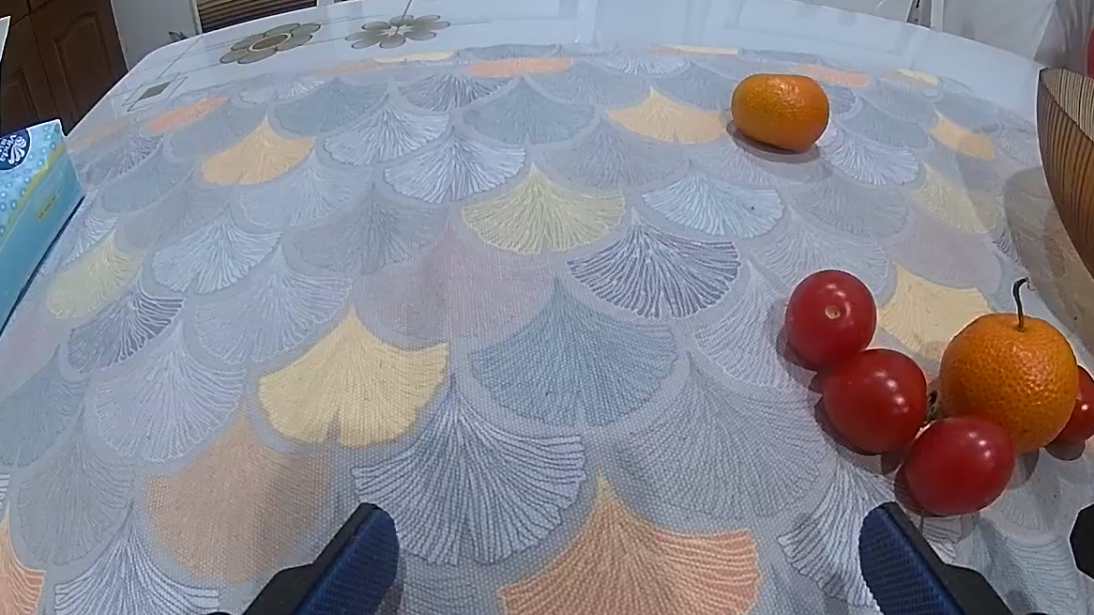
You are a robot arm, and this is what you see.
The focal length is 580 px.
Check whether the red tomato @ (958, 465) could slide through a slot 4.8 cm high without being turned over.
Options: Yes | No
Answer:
Yes
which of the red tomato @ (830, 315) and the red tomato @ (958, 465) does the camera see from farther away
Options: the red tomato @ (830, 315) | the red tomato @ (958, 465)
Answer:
the red tomato @ (830, 315)
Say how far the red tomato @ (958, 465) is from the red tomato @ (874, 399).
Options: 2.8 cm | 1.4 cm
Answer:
2.8 cm
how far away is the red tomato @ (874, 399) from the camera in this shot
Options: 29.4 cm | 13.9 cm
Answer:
13.9 cm
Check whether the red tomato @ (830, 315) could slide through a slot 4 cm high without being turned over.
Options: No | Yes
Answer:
Yes
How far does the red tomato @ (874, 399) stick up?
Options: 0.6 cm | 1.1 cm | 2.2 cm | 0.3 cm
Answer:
2.2 cm
